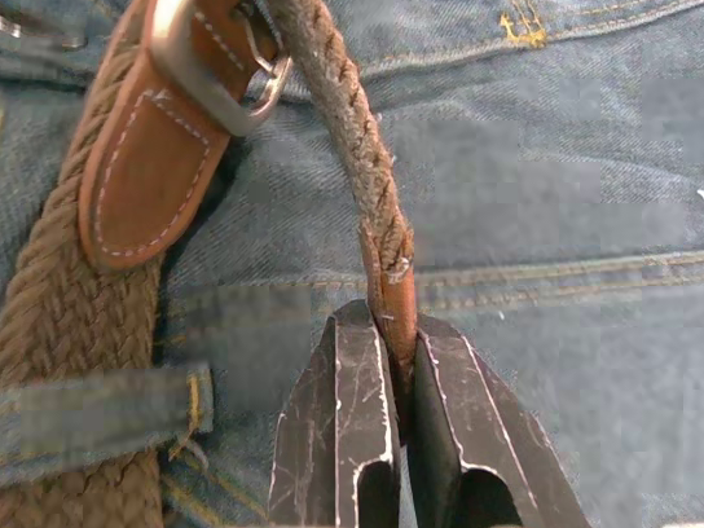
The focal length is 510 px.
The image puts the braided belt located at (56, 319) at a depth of eight centimetres.
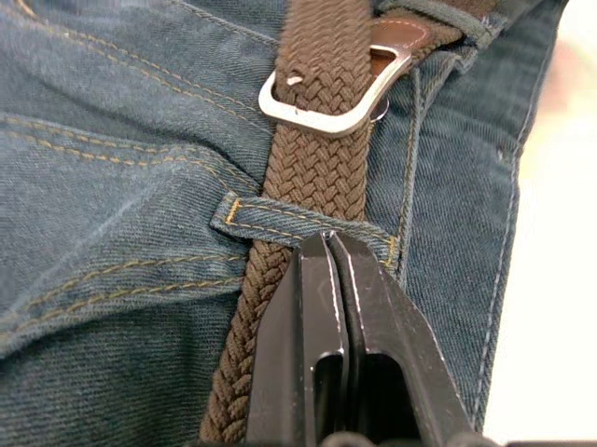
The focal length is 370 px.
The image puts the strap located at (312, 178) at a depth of ten centimetres.
